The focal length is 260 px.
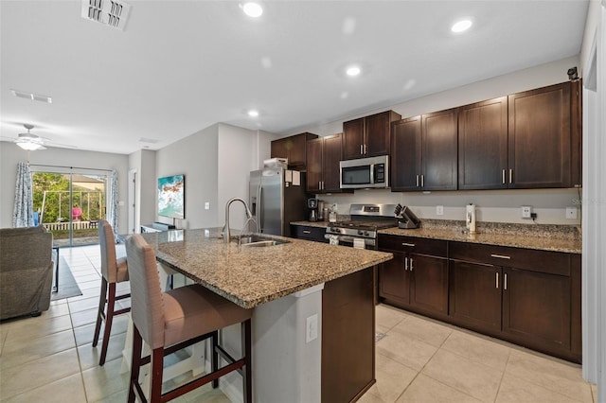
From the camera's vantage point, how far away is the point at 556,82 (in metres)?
2.47

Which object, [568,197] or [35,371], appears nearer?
[35,371]

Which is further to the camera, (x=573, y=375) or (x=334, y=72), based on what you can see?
(x=334, y=72)

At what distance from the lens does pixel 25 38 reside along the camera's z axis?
209 centimetres

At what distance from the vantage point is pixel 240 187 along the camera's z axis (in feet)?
15.2

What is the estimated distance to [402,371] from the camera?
6.44ft

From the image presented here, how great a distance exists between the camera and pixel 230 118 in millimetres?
4156

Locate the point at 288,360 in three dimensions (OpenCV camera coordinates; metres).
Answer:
(-0.07, 0.76, 1.25)

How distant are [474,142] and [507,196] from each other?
2.17 feet

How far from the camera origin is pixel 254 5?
1751mm

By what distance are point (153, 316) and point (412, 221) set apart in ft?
9.61

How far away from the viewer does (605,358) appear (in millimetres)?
1219

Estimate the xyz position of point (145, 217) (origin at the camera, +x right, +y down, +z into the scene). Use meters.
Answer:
(-4.03, 0.40, 6.70)

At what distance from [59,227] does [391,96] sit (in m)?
8.34

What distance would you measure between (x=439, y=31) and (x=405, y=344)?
261cm

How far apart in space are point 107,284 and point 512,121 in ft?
13.0

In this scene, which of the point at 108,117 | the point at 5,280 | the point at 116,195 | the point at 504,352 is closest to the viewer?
the point at 504,352

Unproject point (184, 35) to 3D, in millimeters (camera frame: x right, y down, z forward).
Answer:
(-941, -1315, 2074)

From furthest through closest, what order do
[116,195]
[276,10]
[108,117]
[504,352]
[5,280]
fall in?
[116,195] → [108,117] → [5,280] → [504,352] → [276,10]

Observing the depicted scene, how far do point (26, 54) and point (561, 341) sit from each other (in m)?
5.06

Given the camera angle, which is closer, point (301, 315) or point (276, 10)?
point (301, 315)

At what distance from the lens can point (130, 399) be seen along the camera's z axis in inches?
57.2

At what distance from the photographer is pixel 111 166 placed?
7199 mm
